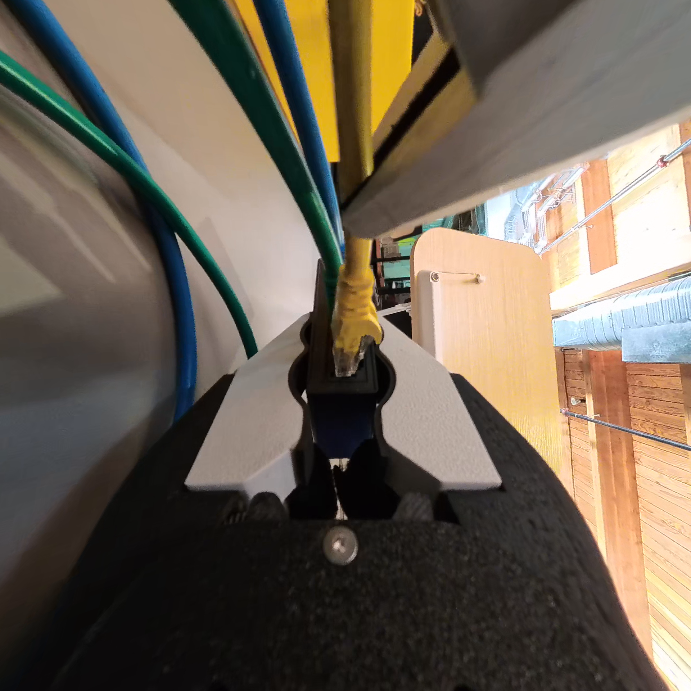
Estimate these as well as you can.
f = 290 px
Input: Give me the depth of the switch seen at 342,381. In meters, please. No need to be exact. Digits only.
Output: 0.10
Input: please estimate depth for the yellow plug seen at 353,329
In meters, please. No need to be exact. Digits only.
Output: 0.08
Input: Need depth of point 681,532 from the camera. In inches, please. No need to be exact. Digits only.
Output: 112
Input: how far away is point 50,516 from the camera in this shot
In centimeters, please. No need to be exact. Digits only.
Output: 7
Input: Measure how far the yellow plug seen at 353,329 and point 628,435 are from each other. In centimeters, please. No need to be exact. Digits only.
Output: 482
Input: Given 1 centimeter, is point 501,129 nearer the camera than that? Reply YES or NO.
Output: NO
